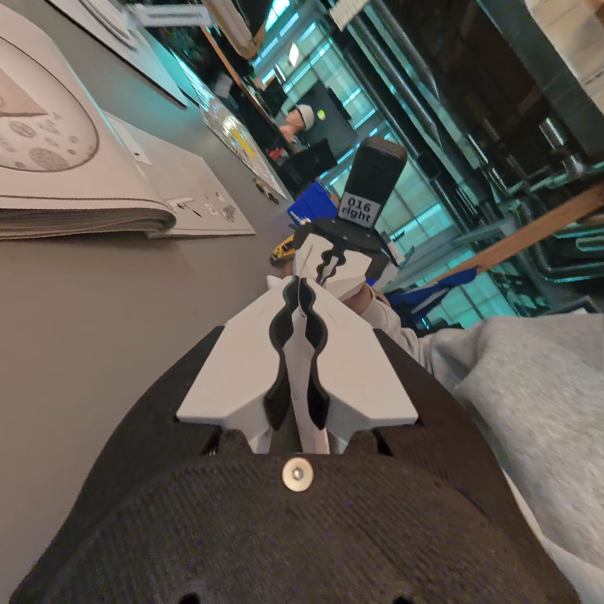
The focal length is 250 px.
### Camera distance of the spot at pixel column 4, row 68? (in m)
0.125m

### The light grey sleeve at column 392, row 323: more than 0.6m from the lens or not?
no

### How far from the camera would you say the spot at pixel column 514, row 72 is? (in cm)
291.9cm

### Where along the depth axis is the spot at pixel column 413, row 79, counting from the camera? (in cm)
432.0cm

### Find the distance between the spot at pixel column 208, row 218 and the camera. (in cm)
26.9cm

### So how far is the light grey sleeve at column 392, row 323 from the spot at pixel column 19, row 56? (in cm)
38.4cm

